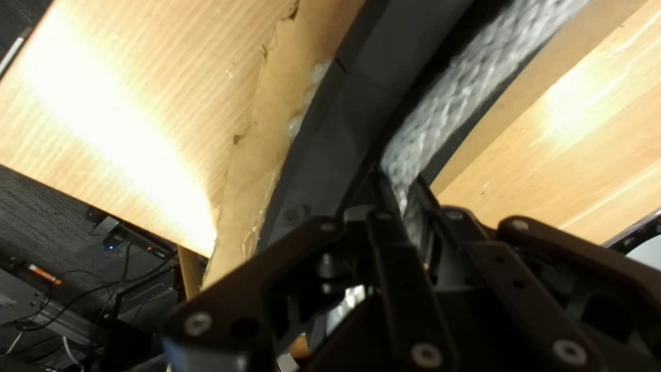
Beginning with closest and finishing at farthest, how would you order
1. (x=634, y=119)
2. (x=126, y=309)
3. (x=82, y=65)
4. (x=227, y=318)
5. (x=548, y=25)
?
(x=227, y=318), (x=548, y=25), (x=82, y=65), (x=634, y=119), (x=126, y=309)

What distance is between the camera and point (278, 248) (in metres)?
0.108

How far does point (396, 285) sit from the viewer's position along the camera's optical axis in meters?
0.087

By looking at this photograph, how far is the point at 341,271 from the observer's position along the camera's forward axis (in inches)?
4.81

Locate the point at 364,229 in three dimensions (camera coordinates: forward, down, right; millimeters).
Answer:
(121, 13, 11)

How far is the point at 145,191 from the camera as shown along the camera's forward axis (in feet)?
0.756

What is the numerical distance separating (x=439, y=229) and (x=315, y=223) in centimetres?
4.4

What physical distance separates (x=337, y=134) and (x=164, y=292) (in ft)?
5.033

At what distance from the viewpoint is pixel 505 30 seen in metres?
0.131

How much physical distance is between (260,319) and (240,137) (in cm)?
15.5

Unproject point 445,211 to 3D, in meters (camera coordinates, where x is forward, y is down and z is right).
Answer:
(0.133, 0.008, 0.040)

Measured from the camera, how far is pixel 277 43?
19.3 centimetres

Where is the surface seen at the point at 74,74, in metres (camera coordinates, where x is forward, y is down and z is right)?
(0.183, -0.055, -0.124)

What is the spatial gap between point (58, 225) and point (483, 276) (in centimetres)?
152.7

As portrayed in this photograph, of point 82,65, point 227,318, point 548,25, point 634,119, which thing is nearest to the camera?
point 227,318

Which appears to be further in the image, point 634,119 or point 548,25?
point 634,119

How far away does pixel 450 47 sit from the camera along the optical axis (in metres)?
0.141

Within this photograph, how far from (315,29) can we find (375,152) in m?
0.074

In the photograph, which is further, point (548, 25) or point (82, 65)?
point (82, 65)

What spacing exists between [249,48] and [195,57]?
1.07 inches

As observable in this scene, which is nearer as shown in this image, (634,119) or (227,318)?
(227,318)

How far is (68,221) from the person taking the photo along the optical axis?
1280mm

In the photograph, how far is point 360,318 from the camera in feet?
0.282
